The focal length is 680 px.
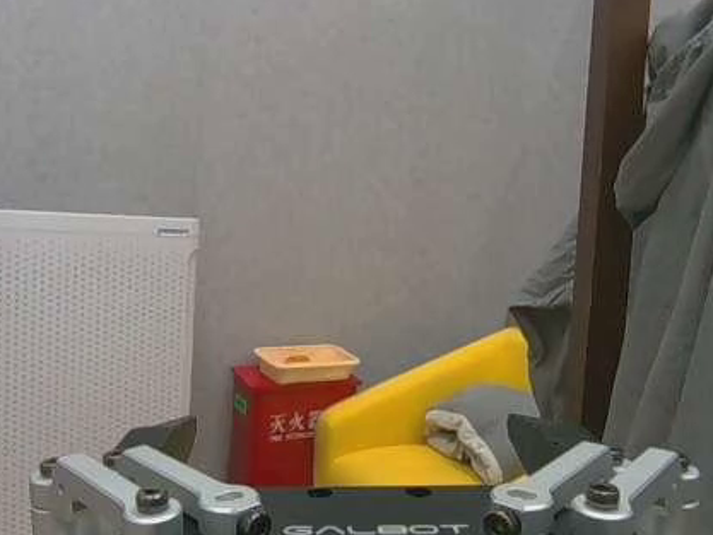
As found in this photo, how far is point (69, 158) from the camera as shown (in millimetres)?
1812

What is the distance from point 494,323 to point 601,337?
193.9 cm

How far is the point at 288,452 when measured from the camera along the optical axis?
196.6cm

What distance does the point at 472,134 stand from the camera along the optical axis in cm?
243.0

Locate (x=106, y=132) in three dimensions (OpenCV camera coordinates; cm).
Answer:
(-70.0, -38.0, 185.2)

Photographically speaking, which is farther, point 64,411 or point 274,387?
point 274,387

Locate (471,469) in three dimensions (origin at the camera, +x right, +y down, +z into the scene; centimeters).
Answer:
(30.9, 54.7, 183.9)

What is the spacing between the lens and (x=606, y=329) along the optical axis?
25.60 inches

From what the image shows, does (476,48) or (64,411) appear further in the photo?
(476,48)

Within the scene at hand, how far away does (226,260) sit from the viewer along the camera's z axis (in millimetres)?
2054

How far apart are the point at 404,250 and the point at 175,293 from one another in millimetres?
971

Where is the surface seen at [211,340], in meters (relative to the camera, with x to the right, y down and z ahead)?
(-0.449, 0.226, 2.055)

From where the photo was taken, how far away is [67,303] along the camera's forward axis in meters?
1.479

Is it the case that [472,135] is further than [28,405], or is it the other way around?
[472,135]

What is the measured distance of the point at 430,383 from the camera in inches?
80.19

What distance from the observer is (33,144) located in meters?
1.767

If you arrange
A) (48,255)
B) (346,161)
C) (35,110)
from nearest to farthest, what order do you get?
(48,255) → (35,110) → (346,161)

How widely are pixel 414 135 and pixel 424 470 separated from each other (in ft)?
3.646

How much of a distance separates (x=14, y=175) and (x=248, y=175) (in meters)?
0.661

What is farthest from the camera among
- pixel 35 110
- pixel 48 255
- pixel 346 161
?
pixel 346 161

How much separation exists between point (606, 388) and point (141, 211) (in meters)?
1.549

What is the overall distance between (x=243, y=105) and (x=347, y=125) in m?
0.358

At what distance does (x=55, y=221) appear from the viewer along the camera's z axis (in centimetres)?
144.2
